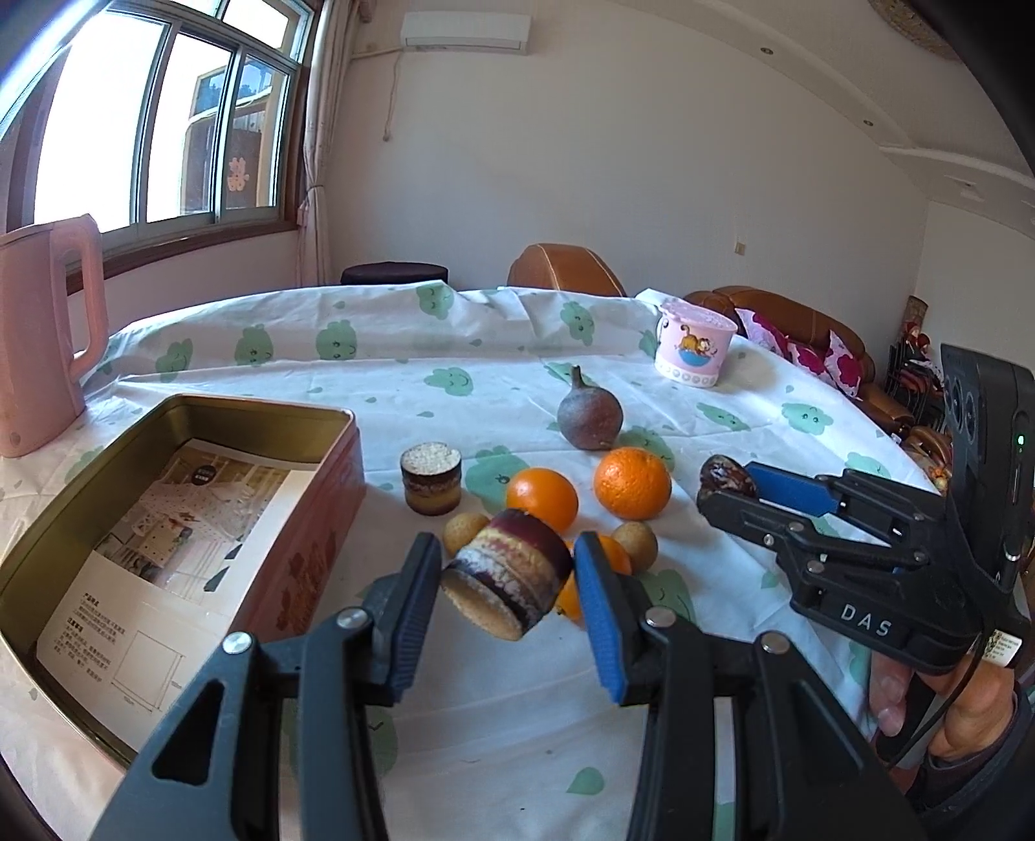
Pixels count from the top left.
1. Would cropping away the right half of this picture keep the cartoon mug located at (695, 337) in view?
No.
2. Pulled directly away from the camera, would the brown pear-shaped fruit located at (590, 413) lead the way ahead of the cartoon mug?
No.
3. Compared with panning right, does panning the camera left carry more or less chance of the cartoon mug blocking the middle of the view?
Less.
4. If you set aside whichever of the brown pear-shaped fruit located at (590, 413) and the cartoon mug is farther from the camera, is the brown pear-shaped fruit located at (590, 413) what remains?
Yes.
